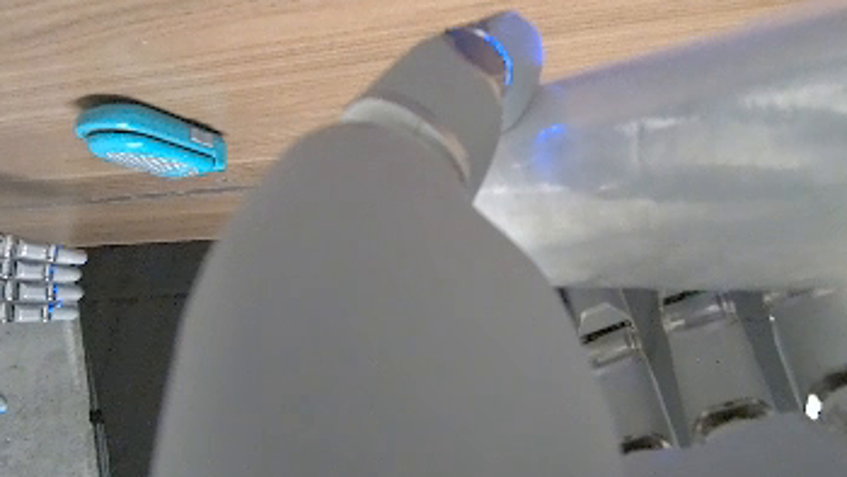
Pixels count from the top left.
camera depth of the computer mouse at x=151, y=141 (cm)	35.7
the computer mouse at x=151, y=141 width (real) (cm)	4.0
